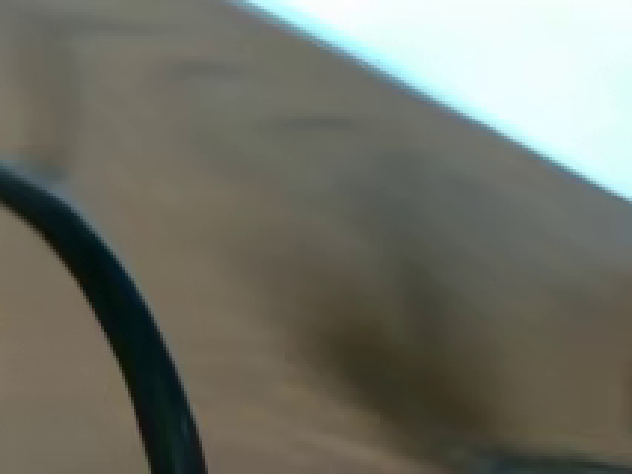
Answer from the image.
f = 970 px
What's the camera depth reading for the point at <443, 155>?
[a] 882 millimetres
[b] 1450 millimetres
[a]
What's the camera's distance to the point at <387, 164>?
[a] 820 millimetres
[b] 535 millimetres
[a]
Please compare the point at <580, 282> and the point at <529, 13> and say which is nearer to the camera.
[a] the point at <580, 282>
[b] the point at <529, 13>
[b]
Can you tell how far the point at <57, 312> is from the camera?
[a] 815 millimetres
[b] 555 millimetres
[b]
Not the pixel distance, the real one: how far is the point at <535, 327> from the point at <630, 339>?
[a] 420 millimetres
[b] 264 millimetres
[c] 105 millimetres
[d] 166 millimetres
[d]
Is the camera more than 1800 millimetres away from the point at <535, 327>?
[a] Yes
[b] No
[b]
